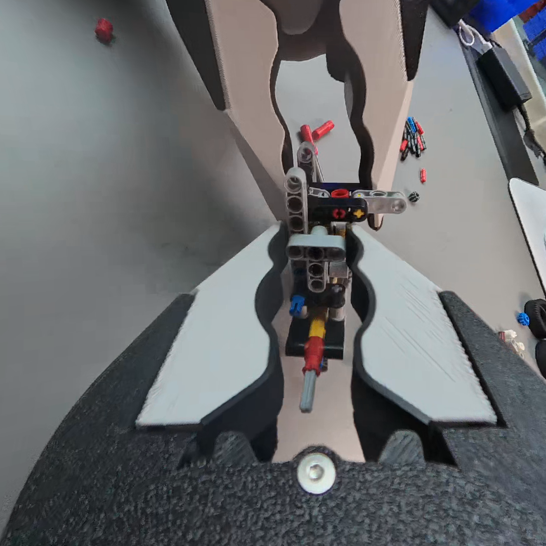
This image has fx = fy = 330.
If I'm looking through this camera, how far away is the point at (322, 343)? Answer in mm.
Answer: 132 millimetres
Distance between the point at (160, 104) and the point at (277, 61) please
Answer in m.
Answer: 0.101 metres
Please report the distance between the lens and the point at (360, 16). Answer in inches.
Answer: 4.7 inches
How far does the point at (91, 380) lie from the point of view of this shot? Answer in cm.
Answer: 15.2 centimetres
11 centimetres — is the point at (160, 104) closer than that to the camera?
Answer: no
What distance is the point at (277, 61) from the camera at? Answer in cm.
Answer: 13.1 centimetres
